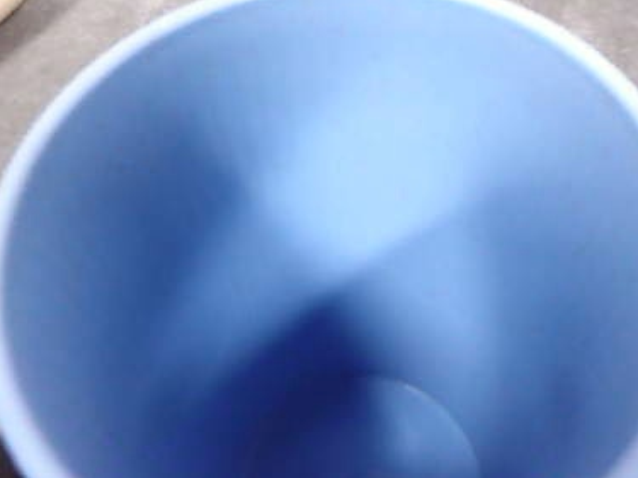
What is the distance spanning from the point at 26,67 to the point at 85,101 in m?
0.179

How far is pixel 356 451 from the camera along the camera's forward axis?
0.152 m

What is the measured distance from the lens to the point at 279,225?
0.128 m

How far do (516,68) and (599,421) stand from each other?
0.147ft

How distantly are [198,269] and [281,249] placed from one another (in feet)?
0.053

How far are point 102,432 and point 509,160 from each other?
0.065 meters

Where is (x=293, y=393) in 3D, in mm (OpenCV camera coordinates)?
(-5, 32, 157)

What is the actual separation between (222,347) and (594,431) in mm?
67

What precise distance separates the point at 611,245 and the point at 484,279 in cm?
3.4

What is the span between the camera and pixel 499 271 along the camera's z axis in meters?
0.121

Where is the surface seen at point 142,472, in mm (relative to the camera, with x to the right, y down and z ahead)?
(-23, 31, 103)

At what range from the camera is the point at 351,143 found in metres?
0.118

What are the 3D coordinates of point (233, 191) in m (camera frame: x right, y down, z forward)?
(-0.013, -0.007, 0.119)

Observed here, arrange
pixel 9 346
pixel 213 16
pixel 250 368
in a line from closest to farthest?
pixel 9 346 → pixel 213 16 → pixel 250 368

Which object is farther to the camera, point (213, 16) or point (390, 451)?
point (390, 451)

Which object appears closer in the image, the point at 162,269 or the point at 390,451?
the point at 162,269

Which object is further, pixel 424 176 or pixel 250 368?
pixel 250 368

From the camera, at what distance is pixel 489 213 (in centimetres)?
11.6

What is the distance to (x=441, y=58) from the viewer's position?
0.104 meters

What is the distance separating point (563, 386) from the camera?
4.20 inches

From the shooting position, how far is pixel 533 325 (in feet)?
0.384

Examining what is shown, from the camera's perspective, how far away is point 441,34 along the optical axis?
10.1 cm

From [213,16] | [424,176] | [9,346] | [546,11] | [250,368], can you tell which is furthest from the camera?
[546,11]
